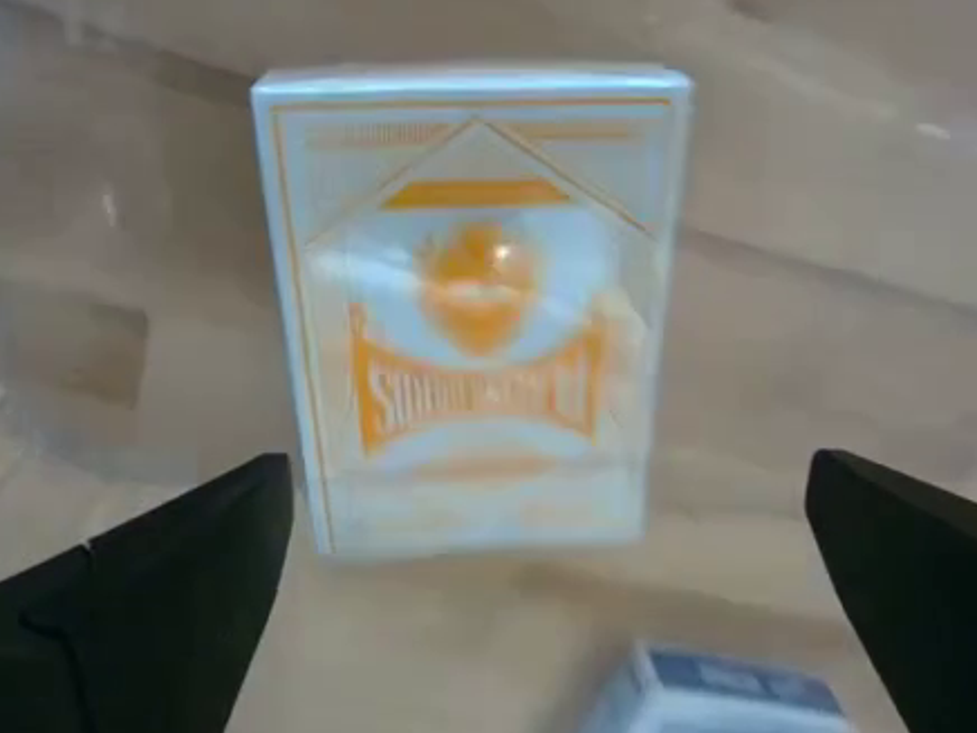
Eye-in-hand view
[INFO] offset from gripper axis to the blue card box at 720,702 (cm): right 5.1, then down 9.7
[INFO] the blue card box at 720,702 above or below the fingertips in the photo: below
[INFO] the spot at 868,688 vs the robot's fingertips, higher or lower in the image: lower
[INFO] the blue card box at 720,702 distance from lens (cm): 19.2
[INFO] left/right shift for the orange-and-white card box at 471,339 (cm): left 1.3
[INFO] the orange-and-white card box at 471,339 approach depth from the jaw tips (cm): 2.4
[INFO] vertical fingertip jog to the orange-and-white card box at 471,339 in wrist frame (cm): up 1.4
